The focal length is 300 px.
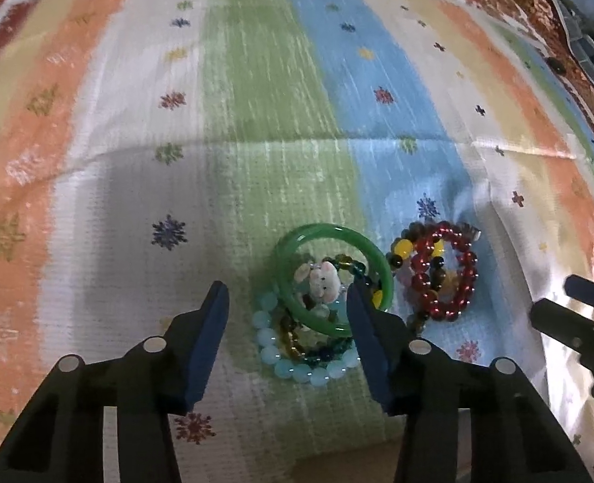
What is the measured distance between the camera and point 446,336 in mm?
193

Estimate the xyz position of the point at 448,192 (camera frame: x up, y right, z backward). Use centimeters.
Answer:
(4.0, 13.0, -23.5)

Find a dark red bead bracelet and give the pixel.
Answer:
[445,274]

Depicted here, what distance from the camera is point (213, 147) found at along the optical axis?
0.203 meters

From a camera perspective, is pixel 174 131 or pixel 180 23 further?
pixel 180 23

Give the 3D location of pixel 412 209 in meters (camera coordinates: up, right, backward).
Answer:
(0.023, 0.090, -0.222)

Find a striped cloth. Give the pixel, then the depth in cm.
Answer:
(233,112), 21.7 cm

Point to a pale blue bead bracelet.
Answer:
(301, 372)

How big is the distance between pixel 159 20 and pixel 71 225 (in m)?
0.246

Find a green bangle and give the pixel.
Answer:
(334, 279)

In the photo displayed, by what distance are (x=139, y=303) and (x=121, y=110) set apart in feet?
0.507

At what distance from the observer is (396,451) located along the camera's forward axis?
0.519ft

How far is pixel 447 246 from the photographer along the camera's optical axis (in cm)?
21.7

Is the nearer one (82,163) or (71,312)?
(71,312)

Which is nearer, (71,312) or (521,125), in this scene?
(71,312)

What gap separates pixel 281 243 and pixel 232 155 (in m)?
0.072

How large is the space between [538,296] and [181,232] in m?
0.310

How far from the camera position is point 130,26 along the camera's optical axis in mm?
231

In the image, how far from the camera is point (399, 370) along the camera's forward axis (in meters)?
0.075

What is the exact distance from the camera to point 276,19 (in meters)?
0.272

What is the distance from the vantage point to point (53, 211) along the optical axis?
16.0 cm
